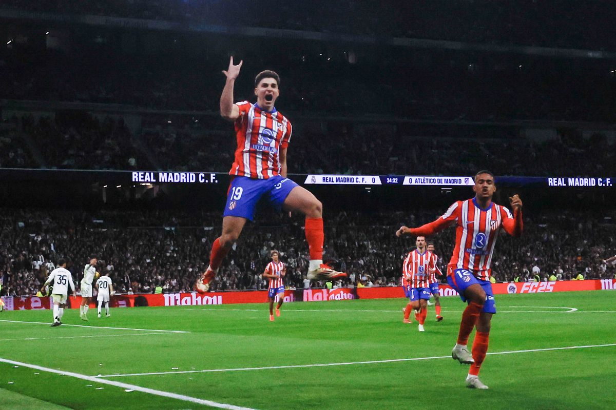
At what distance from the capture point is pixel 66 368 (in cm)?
1324

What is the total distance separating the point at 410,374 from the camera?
11.6m

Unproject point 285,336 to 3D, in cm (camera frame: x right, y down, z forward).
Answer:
(-56, 320, 1986)

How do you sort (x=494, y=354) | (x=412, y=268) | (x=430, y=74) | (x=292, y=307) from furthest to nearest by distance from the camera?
1. (x=430, y=74)
2. (x=292, y=307)
3. (x=412, y=268)
4. (x=494, y=354)

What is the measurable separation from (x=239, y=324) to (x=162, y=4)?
28140 millimetres

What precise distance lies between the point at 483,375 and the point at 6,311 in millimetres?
31864

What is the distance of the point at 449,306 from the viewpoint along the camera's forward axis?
34.4 meters

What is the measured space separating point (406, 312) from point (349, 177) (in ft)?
80.2

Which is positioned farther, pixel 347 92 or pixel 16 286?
pixel 347 92

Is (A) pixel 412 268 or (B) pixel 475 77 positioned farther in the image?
(B) pixel 475 77

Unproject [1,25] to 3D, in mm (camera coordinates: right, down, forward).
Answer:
(-17529, -10270, 46750)

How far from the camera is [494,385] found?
34.1 ft

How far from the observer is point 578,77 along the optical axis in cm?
5800

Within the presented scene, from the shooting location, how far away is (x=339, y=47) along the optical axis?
176ft

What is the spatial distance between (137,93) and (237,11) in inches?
312

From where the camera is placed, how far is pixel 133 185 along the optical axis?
159 feet

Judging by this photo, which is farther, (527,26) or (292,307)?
(527,26)

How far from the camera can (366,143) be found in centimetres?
5328

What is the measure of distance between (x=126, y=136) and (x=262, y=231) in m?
9.75

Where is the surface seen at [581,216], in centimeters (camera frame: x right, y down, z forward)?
(1922, 81, 5731)

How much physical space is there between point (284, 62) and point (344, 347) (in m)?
39.9

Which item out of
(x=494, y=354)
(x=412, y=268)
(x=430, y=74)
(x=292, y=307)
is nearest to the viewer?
(x=494, y=354)

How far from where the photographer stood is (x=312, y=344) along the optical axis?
17188 mm
